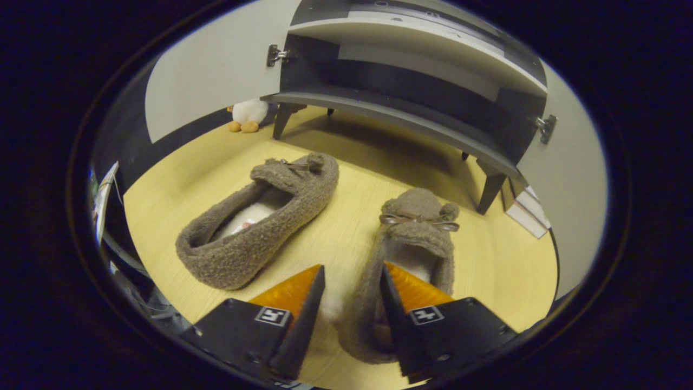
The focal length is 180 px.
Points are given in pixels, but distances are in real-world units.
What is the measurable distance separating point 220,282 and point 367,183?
26.4 centimetres

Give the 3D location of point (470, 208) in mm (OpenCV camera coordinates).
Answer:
(242, 19, 285)

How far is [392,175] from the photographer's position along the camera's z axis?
319 millimetres

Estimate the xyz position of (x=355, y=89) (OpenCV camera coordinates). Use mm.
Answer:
(19, -344, 387)

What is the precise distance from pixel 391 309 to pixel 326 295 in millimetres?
92

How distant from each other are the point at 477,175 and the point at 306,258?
48.8cm

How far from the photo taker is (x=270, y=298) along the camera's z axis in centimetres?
8.8

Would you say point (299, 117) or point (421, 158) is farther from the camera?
point (299, 117)

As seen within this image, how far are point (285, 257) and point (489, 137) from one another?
1.635 feet

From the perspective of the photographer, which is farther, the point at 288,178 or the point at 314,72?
the point at 314,72

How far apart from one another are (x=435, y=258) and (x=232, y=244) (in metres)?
0.19

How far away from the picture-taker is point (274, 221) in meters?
0.15

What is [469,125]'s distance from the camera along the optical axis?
330 millimetres

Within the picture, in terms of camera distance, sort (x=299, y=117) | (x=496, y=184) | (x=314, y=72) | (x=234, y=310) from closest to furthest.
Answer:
(x=234, y=310) → (x=496, y=184) → (x=314, y=72) → (x=299, y=117)

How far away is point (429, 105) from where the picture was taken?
14.59 inches

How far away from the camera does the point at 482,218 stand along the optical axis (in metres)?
0.27

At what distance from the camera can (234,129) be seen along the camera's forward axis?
1.250 ft

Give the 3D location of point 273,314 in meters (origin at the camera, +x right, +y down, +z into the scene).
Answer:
(-0.038, 0.066, 0.063)

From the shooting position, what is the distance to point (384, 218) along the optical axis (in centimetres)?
16.3

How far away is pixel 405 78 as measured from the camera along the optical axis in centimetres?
33.8

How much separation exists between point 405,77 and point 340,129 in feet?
0.84

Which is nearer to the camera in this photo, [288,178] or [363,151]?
[288,178]

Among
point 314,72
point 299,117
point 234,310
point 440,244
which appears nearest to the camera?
point 234,310
